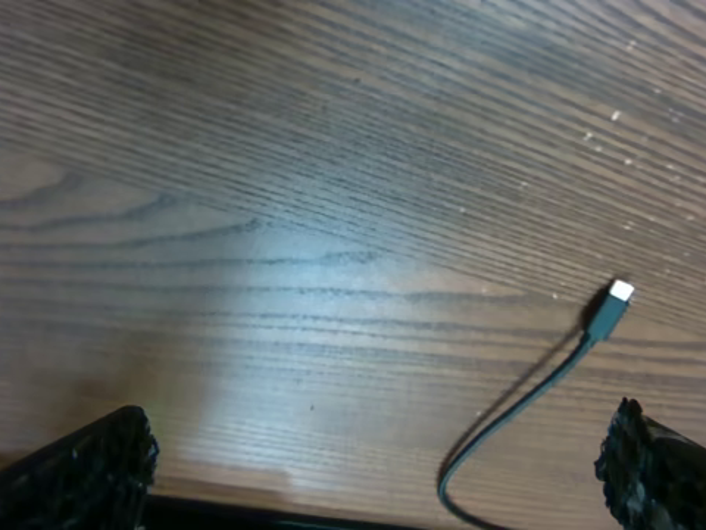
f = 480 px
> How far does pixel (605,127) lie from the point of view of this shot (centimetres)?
Somewhere near 16.2 centimetres.
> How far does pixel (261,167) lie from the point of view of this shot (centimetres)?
Somewhere near 17.3 centimetres.
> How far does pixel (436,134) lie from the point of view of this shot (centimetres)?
Somewhere near 16.5 centimetres.
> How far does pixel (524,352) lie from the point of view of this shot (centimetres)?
Somewhere near 22.6 centimetres.
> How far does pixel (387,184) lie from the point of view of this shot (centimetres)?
Somewhere near 17.6 centimetres.
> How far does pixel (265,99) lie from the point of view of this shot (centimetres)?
Somewhere near 15.9 centimetres.
